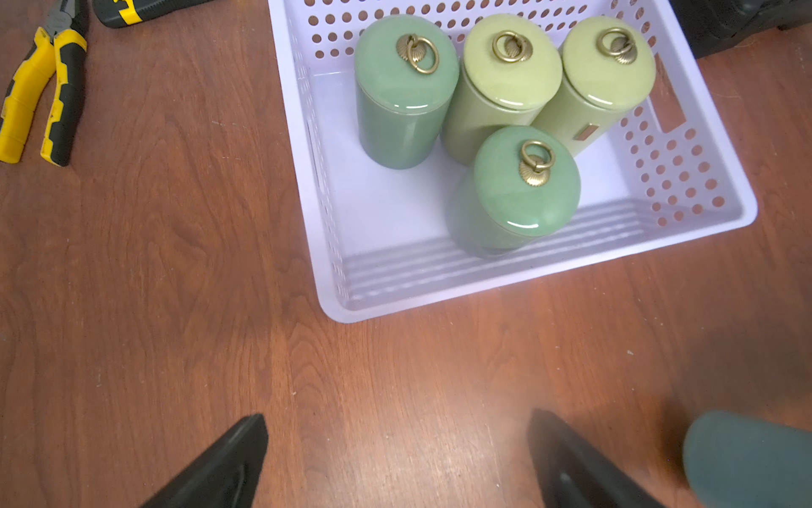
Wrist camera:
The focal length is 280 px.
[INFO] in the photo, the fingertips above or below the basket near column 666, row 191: below
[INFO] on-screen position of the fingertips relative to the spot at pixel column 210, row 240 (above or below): below
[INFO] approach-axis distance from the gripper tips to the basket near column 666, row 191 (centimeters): 20.8
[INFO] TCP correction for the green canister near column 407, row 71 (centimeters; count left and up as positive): [-0.6, 10.9]
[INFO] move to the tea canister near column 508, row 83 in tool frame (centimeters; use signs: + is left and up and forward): [-8.1, 10.3, 18.2]
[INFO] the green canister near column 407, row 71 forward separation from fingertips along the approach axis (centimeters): 17.7
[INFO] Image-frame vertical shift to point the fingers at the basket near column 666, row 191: up
